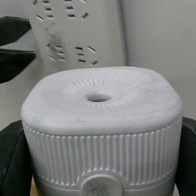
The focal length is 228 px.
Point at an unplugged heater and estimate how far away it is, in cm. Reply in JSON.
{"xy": [100, 140], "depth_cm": 6.5}
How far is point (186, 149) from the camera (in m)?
0.08
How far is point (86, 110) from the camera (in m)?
0.07
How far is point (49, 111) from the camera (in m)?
0.07
